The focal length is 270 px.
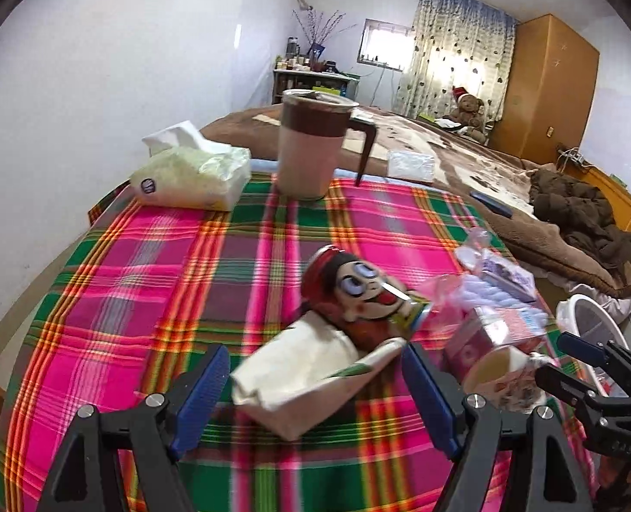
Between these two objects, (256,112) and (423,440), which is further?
(256,112)

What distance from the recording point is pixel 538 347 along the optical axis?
0.14m

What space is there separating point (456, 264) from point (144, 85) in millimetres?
1415

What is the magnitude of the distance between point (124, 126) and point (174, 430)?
1.34 metres

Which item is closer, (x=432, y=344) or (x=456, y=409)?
(x=456, y=409)

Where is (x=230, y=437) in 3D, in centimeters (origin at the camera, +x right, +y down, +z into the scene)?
(-4.9, 10.3, 12.1)

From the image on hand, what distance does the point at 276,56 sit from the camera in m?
1.91

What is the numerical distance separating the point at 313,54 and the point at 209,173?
8.762ft

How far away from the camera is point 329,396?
11.7cm

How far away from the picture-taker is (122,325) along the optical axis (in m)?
0.16

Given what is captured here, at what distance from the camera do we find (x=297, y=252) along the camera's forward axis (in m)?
0.26

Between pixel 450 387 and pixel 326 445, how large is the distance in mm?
91

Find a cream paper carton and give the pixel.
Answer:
(305,378)

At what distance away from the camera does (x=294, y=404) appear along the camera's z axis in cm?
10.9

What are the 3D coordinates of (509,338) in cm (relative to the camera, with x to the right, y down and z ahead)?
(13.2, 5.3, 14.0)

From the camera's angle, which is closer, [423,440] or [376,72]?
[423,440]

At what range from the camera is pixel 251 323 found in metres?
0.19

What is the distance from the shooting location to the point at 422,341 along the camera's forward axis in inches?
7.63
